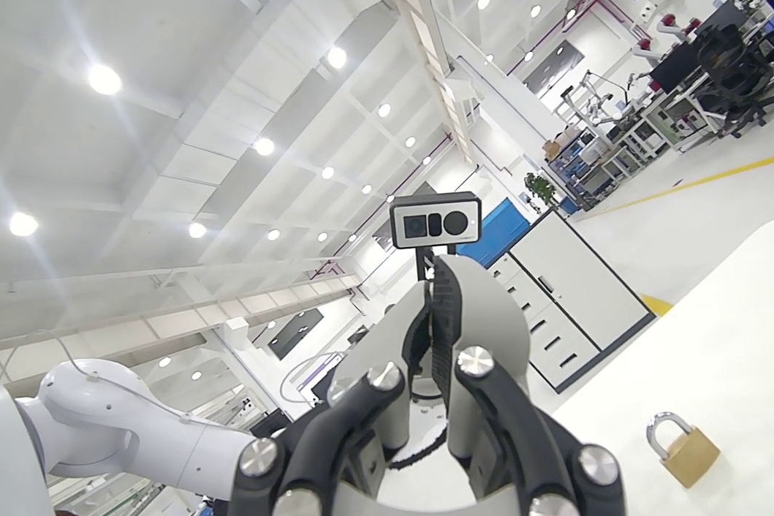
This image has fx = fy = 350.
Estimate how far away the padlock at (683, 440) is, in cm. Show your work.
Physical size ≈ 4.3 cm
Endpoints: (661, 463), (697, 427)
Apparent size = sqrt((697 - 661)^2 + (463 - 427)^2) = 51 px
Depth = focal length * physical size / apparent size = 350 * 4.3 / 51 = 29.5 cm
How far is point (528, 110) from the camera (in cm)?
538.3
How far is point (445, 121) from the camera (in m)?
7.010
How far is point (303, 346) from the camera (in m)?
6.859
